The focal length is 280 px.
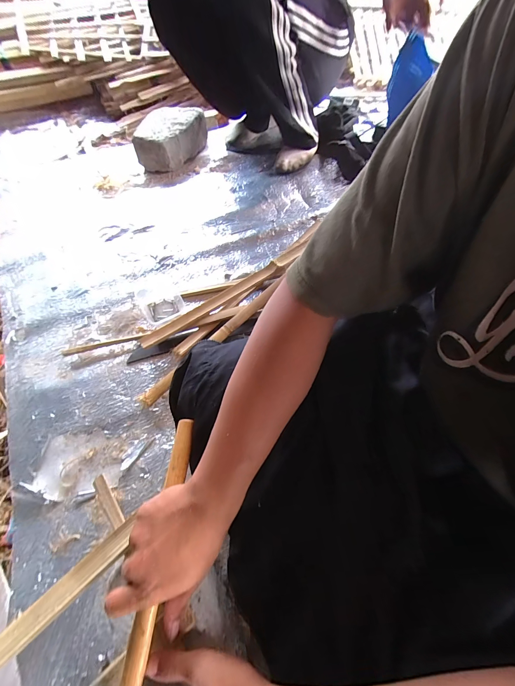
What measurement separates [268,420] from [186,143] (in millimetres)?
903

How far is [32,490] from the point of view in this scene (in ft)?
1.499

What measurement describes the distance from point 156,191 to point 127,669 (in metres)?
0.935

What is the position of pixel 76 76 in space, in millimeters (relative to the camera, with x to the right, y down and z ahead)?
(-668, -986, 1051)

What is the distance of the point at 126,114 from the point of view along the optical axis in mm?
1064

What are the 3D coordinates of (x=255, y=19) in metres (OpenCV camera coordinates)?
(-0.004, -0.695, 0.610)

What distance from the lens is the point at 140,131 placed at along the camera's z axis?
0.814 meters

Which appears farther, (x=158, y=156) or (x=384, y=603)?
(x=158, y=156)

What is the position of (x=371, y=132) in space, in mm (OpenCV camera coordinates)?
(325, -603, 816)

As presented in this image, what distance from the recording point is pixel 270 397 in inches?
11.71

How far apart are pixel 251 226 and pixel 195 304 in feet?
0.911

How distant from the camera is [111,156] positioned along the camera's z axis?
948 mm

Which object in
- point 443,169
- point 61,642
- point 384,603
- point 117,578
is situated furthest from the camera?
point 61,642

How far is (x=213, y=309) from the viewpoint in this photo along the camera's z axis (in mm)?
589

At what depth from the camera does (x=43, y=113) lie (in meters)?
1.080

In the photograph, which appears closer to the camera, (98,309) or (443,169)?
(443,169)

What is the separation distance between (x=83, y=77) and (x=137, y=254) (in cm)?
91.4

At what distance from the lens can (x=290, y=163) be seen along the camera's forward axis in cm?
83.1

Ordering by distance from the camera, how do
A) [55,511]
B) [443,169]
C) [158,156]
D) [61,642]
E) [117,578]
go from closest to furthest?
[443,169]
[117,578]
[61,642]
[55,511]
[158,156]

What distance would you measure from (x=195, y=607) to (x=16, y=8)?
6.302ft

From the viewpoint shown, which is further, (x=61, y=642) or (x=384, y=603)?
(x=61, y=642)

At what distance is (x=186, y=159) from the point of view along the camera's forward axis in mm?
880

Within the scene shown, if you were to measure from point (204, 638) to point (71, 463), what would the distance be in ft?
1.077
